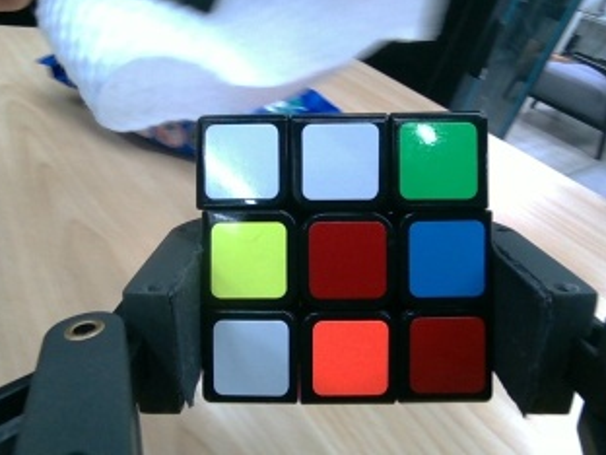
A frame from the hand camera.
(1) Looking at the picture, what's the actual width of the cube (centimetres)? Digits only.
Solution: 5.7
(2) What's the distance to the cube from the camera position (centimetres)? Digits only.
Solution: 8.3
